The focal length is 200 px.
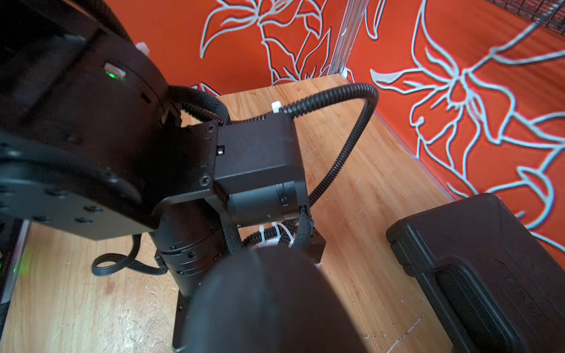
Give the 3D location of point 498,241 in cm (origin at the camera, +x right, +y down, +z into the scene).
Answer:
(31.8, 9.3, 28.2)

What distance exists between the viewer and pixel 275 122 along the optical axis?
10.9 centimetres

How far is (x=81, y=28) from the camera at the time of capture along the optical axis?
0.076 m

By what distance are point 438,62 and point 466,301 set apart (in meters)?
0.385

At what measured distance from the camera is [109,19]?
9.4 cm

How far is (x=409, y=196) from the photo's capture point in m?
0.392

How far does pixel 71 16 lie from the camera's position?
0.246 ft

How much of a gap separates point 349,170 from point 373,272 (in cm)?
18.2

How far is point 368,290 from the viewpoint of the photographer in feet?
0.976

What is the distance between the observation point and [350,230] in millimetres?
345

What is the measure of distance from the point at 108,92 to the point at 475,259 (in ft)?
1.340

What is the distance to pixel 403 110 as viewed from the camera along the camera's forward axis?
0.476 meters

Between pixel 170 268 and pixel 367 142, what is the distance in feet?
1.480

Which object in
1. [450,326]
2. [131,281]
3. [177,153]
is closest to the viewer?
[177,153]

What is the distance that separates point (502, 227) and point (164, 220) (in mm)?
443

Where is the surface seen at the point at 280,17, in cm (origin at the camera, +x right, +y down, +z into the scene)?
(0.9, -35.2, 48.1)

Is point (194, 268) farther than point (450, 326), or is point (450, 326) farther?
point (450, 326)

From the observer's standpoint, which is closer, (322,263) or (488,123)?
(322,263)

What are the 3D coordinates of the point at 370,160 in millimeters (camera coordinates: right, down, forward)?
(206, -24, 432)

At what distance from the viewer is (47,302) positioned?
0.866 feet

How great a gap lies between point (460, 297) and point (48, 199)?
40.3 cm

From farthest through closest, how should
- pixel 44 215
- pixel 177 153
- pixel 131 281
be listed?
pixel 131 281 > pixel 177 153 > pixel 44 215

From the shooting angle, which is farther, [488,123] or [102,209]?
[488,123]
